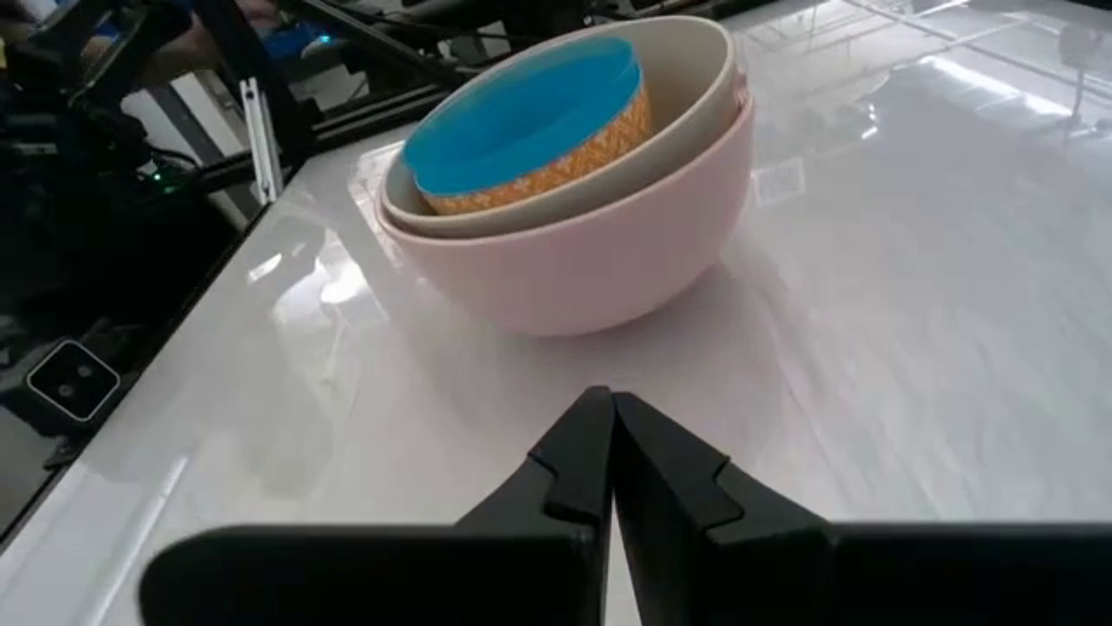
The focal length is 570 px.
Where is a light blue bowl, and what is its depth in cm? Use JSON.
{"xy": [520, 105], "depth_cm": 31.9}
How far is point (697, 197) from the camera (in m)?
0.217
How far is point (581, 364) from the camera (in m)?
0.289
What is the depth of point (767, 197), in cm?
35.8
